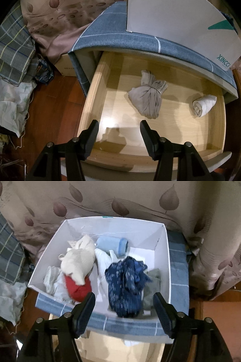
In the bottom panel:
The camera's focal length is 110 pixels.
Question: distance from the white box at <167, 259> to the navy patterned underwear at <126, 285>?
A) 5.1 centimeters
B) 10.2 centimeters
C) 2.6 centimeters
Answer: B) 10.2 centimeters

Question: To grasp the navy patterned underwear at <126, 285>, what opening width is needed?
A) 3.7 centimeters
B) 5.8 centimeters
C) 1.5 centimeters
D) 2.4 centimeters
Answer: B) 5.8 centimeters

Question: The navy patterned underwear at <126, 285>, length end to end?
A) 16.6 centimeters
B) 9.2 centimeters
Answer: B) 9.2 centimeters

